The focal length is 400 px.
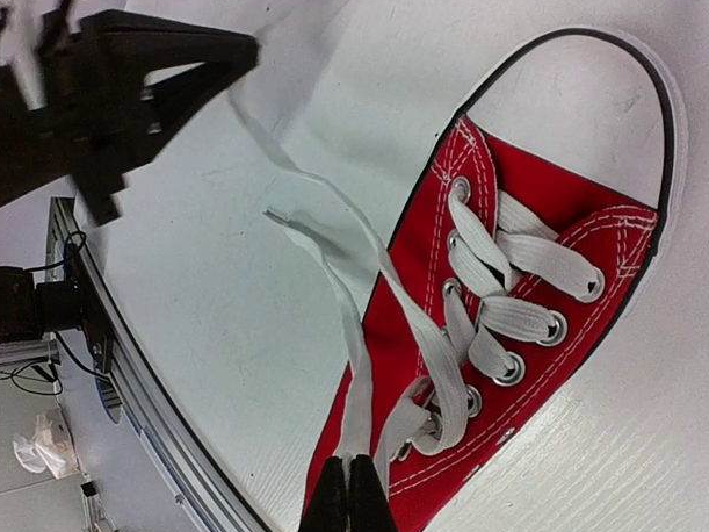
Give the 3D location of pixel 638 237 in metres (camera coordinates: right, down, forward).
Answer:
(0.076, -0.008, 0.088)

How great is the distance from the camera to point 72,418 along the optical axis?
0.605m

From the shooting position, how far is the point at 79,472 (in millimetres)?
656

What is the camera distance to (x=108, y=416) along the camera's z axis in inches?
16.75

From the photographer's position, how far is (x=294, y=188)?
217 mm

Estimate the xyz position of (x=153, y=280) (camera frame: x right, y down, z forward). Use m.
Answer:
(-0.181, 0.013, 0.331)

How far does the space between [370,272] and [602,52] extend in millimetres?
136

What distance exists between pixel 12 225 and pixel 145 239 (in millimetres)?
351

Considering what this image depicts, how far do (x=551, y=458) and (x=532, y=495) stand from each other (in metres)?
0.022

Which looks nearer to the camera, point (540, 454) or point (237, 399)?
point (540, 454)

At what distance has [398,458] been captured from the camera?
0.384ft

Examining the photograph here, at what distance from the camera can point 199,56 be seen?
0.505 feet

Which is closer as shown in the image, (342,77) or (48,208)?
(342,77)

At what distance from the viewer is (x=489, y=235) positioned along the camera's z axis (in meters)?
0.114

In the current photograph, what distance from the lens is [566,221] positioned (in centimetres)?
10.0

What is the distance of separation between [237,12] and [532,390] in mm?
294

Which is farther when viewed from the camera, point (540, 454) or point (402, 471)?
point (540, 454)
